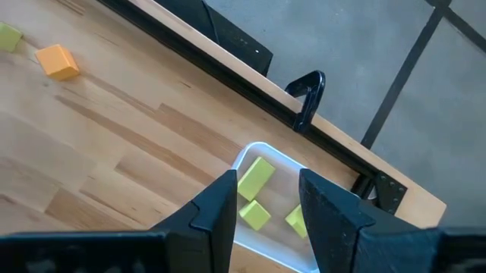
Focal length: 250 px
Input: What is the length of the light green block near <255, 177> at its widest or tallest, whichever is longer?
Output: 61 mm
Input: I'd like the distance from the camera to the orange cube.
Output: 295 mm
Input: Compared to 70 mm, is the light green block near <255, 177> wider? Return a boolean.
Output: false
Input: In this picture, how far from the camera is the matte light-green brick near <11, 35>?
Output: 308 mm
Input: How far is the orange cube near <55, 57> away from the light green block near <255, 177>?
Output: 299 mm
